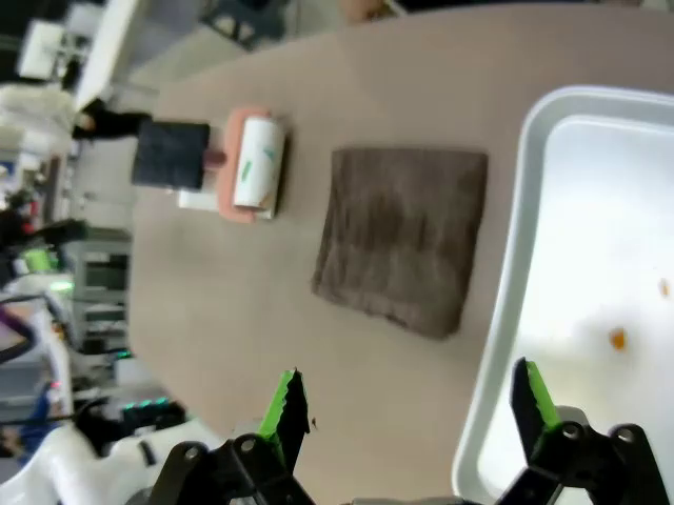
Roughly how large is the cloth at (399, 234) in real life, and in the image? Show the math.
Physical size ~ 15.8 cm
Endpoints: (385, 319), (414, 147)
Apparent size = sqrt((414 - 385)**2 + (319 - 147)**2) = 174 px
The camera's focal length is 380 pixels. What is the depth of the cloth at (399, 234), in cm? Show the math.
Distance from the camera = focal length * physical size / apparent size = 380 * 15.8 / 174 = 34.5 cm
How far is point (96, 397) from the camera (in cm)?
182.2
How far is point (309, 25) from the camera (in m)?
1.591
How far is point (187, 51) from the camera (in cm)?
226.2
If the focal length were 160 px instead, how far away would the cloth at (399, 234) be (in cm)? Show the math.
Distance from the camera = focal length * physical size / apparent size = 160 * 15.8 / 174 = 14.5 cm
